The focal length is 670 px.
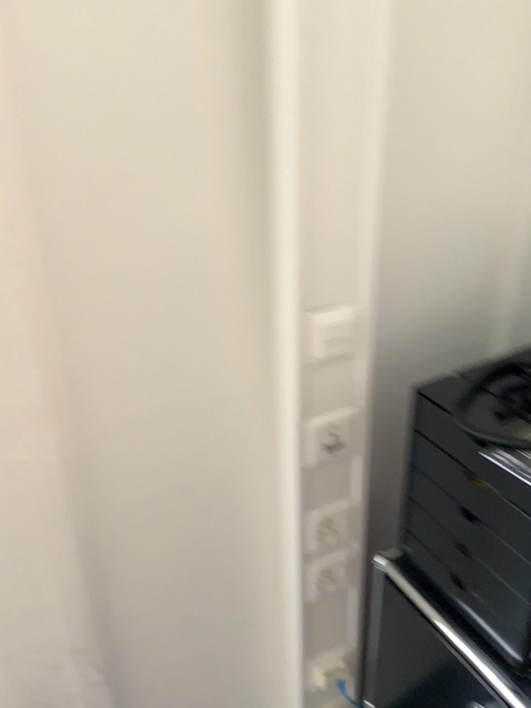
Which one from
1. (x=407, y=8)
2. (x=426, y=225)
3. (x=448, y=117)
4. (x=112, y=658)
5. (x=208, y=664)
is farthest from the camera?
(x=208, y=664)

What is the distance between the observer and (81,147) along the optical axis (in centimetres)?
75

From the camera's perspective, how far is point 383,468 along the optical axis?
115 centimetres

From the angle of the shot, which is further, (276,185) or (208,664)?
(208,664)

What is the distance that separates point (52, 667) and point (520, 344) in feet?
2.99

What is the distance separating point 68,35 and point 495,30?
1.85 feet

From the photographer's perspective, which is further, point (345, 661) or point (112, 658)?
point (345, 661)

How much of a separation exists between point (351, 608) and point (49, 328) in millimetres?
731

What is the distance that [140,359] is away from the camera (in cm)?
90

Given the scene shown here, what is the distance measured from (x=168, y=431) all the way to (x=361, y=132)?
488mm

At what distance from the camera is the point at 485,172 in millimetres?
989

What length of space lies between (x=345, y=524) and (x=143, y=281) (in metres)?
0.54

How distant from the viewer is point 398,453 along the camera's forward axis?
117cm

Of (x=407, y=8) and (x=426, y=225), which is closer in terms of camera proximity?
(x=407, y=8)

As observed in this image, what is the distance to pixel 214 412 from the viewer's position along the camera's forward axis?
0.99 metres

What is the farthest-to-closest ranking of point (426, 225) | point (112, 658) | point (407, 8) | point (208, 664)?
point (208, 664)
point (112, 658)
point (426, 225)
point (407, 8)

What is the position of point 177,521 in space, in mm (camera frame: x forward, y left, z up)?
(1053, 137, -260)

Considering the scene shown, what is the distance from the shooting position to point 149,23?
2.35 feet

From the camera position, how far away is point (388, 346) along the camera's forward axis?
105 centimetres

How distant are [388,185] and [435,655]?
0.79 m

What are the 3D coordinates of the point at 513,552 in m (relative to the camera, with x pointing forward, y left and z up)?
(0.85, -0.31, -0.25)

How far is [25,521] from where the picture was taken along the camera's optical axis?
91cm

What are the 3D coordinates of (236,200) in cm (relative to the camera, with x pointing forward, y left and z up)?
(85, 4, 20)
